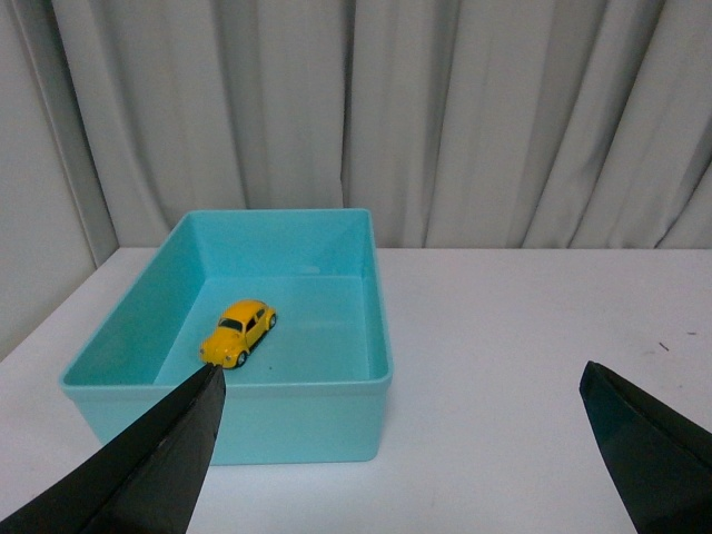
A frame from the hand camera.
**Question:** my fingertips and the turquoise rectangular plastic bin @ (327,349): how far apart? A rough figure will do.
**Answer:** approx. 0.39 m

